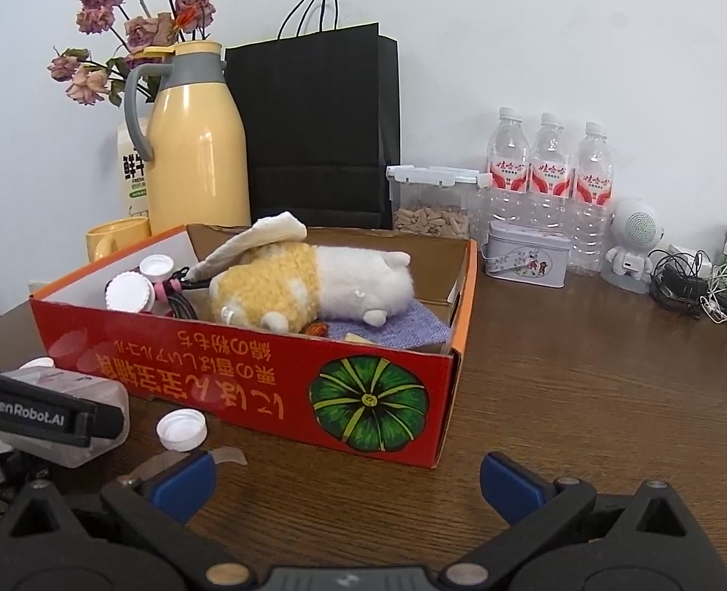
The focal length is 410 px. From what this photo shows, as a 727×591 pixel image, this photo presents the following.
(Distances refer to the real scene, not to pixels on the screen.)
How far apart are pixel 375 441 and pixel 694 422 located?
0.254 meters

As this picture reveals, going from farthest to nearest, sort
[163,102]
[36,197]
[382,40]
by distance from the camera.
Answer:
[36,197] > [382,40] > [163,102]

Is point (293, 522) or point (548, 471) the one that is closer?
point (293, 522)

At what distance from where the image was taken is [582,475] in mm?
189

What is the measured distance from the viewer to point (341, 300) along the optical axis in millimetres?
265

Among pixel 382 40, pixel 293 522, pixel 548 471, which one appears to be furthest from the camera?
pixel 382 40

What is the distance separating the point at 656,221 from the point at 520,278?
0.237 metres

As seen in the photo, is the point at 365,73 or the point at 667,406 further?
the point at 365,73

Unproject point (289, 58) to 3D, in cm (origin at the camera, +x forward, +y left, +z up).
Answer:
(50.7, 10.0, 34.5)

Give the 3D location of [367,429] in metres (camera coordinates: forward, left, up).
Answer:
(0.196, -0.002, -0.066)

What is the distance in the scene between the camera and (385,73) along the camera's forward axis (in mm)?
489

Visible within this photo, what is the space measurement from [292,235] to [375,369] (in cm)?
13.3

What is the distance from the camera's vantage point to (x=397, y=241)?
1.280 feet

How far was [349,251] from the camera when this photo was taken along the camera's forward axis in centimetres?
27.8

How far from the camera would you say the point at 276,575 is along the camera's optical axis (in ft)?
0.159

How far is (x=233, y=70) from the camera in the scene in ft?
1.762

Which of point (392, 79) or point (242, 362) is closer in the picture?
point (242, 362)

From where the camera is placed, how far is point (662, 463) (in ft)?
0.624

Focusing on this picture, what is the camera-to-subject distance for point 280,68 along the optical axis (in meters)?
0.517

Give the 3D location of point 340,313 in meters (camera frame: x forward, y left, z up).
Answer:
(0.270, 0.015, -0.012)

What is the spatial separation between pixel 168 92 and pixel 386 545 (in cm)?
51.9

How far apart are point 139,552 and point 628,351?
1.326ft

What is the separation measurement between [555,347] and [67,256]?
1.188 meters
